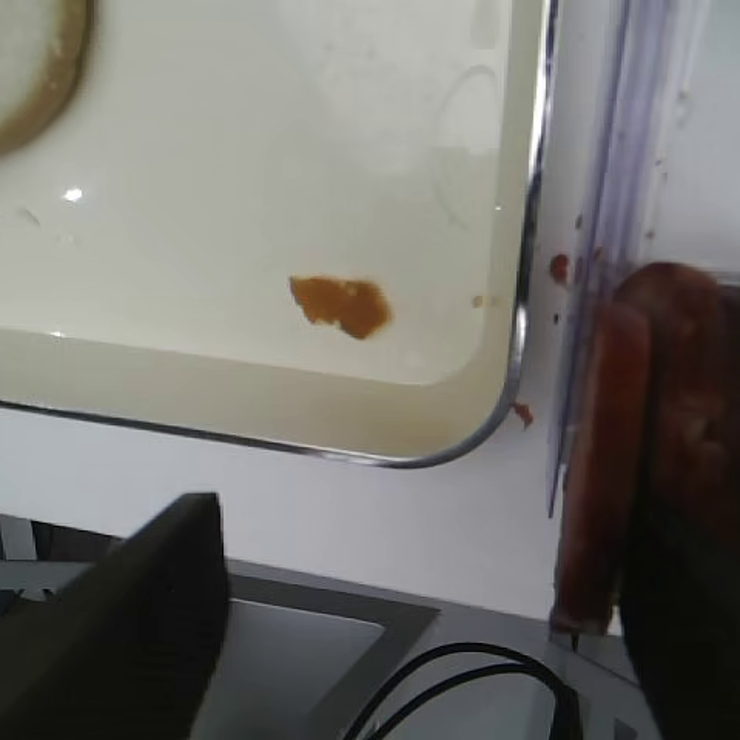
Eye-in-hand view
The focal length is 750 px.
Operator: whats the distance to the tray located at [241, 147] from the gripper fingers
In mm, please. Number only.
Robot: 109
